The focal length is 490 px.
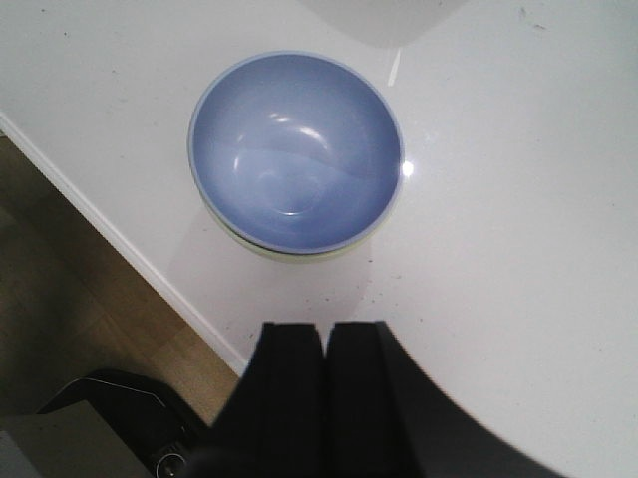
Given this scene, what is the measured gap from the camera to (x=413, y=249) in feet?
1.178

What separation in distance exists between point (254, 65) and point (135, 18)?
19.1 cm

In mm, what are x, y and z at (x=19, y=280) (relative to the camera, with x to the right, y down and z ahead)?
(-660, 118, 1103)

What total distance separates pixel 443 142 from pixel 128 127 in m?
0.252

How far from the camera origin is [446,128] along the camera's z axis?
40.5 cm

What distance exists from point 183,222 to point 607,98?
0.368 metres

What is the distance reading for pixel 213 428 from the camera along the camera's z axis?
0.258 ft

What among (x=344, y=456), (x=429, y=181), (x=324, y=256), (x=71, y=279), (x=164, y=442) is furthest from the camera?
(x=71, y=279)

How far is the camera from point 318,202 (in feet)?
1.156

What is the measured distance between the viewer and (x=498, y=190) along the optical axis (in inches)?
15.06

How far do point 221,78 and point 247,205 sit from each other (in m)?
0.085

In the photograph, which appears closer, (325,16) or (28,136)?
(28,136)

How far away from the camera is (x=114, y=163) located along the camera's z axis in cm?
37.7

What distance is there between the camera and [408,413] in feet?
0.262

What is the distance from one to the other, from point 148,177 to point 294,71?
0.456ft

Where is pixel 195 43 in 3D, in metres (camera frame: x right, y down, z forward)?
(-0.104, -0.160, 0.429)

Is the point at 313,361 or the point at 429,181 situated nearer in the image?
the point at 313,361

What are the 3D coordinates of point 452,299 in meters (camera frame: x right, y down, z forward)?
(0.096, 0.050, 0.345)

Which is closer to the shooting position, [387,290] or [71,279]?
[387,290]

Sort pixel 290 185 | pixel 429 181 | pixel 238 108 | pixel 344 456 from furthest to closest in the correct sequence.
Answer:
pixel 429 181 > pixel 290 185 > pixel 238 108 > pixel 344 456

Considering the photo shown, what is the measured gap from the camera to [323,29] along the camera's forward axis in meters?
0.443

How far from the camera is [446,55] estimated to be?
437mm

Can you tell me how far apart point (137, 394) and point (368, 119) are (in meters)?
0.799
